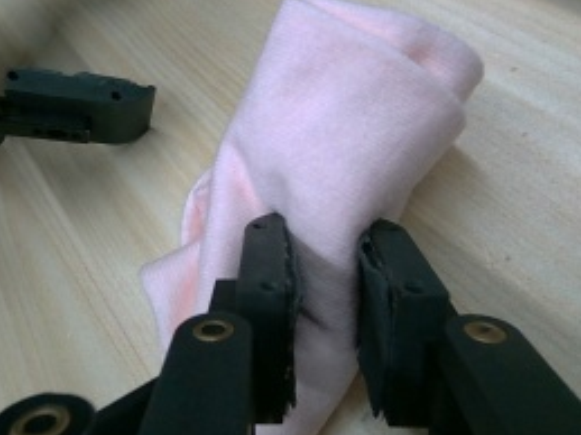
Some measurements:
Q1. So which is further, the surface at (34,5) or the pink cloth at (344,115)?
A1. surface at (34,5)

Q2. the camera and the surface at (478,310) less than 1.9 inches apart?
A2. No

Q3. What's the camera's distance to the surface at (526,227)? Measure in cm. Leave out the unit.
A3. 10.8

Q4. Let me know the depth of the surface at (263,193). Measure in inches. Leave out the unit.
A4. 3.7

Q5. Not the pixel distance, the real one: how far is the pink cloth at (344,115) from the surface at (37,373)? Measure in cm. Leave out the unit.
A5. 12.6

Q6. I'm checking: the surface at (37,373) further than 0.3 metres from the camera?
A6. No

